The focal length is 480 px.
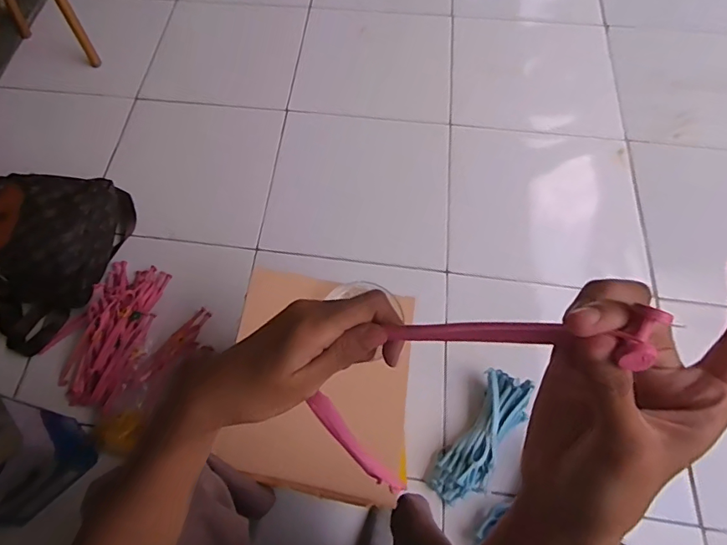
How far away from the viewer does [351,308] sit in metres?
0.265

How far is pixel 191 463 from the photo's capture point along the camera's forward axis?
29.3 cm

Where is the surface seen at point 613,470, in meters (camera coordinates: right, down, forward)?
(0.099, 0.080, 0.211)

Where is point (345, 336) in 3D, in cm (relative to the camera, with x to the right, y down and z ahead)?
(-1.2, 3.5, 26.3)

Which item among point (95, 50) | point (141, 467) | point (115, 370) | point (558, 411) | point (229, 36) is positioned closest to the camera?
point (558, 411)

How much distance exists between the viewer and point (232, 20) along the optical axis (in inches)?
48.99

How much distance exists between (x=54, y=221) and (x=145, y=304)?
0.218 m

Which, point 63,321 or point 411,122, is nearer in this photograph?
point 63,321

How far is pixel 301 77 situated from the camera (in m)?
1.185

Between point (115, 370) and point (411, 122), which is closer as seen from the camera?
point (115, 370)

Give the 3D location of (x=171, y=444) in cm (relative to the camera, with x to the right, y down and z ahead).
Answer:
(-11.6, 10.3, 27.4)

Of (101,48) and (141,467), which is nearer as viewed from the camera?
(141,467)

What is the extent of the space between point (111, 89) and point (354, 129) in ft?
1.995

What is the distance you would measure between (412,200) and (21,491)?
3.101ft

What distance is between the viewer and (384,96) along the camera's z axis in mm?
1173

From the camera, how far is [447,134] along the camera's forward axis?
3.729 feet

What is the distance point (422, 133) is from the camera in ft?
3.727

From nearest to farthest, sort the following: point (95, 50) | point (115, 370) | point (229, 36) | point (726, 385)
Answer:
point (726, 385) < point (115, 370) < point (95, 50) < point (229, 36)

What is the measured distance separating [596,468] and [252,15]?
136.1 centimetres

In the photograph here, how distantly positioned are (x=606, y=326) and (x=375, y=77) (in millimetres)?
1125

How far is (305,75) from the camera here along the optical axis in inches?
46.77

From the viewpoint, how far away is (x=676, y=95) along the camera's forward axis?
1.198m

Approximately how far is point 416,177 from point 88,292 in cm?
76.3
